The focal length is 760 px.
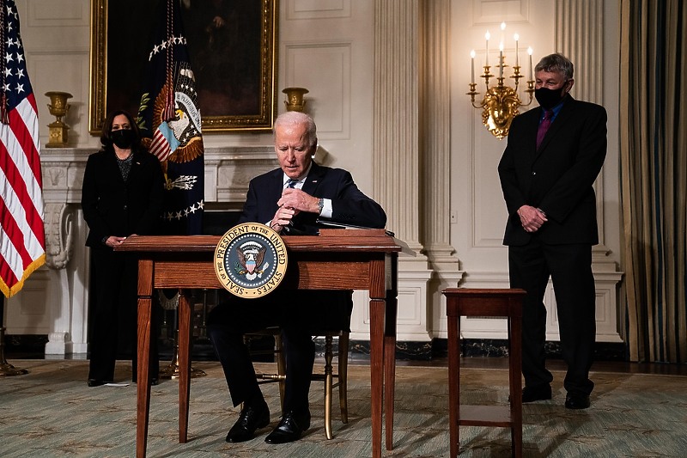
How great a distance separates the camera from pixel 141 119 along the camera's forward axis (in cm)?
537

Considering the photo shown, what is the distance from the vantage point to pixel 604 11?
645 cm

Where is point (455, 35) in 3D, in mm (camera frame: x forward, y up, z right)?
(6668, 1706, 989)

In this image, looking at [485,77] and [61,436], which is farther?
[485,77]

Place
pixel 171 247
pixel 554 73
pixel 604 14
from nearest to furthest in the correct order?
1. pixel 171 247
2. pixel 554 73
3. pixel 604 14

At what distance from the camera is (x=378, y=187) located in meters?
6.53

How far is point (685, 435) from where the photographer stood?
10.3 feet

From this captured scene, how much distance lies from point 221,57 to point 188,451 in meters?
4.66

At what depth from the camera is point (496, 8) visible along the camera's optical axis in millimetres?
6605

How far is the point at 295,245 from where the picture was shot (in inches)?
99.7

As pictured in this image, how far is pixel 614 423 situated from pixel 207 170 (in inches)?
164

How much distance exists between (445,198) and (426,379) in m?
2.10

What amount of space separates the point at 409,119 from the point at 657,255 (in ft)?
7.67

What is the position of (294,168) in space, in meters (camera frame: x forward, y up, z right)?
(3.16, 0.25, -0.21)

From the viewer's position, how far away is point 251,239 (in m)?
2.53

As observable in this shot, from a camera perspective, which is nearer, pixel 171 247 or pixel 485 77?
pixel 171 247

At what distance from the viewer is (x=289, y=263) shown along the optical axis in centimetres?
260

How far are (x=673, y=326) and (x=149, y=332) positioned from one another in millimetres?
4834

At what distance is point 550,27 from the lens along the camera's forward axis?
21.3 feet

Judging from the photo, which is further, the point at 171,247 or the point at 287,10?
the point at 287,10

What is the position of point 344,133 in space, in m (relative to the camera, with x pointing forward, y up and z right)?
(6.68, 0.84, 0.01)

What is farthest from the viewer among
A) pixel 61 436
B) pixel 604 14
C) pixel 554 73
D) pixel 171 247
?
pixel 604 14

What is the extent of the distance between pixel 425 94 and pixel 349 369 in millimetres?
2635
